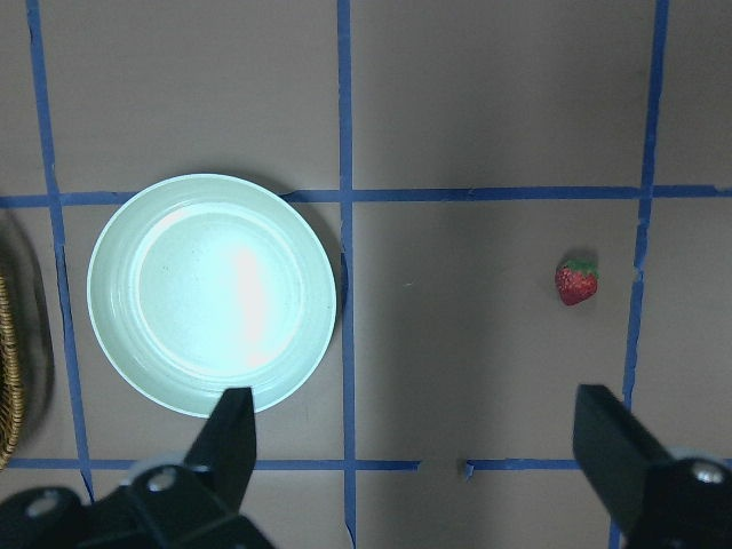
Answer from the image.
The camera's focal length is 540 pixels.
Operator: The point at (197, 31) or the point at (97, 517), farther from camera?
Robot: the point at (197, 31)
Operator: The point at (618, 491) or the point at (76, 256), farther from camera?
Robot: the point at (76, 256)
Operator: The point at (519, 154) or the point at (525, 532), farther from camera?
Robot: the point at (525, 532)
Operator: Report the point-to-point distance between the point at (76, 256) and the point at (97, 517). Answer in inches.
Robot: My estimate is 15.7 inches.
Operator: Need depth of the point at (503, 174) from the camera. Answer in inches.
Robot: It's about 16.6 inches away.
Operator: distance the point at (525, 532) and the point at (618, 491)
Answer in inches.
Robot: Best guess: 16.4 inches.
